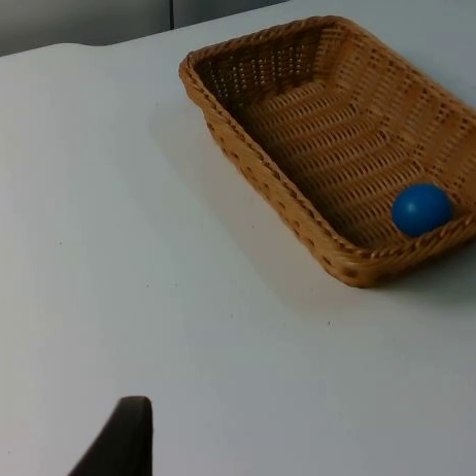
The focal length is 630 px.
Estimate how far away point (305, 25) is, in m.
0.61
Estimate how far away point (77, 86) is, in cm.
67.5
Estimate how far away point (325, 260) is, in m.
0.48
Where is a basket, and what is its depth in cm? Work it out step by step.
Position in the image: (344, 133)
Edge pixels: (270, 205), (422, 73)
Span in the image = sqrt((422 - 270)**2 + (205 - 73)**2) = 201 px
Real span ~ 18.0 cm
Depth = focal length * real span / span in the image = 630 * 18.0 / 201 = 56.4 cm
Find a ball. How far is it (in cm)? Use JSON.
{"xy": [420, 208], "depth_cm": 47.6}
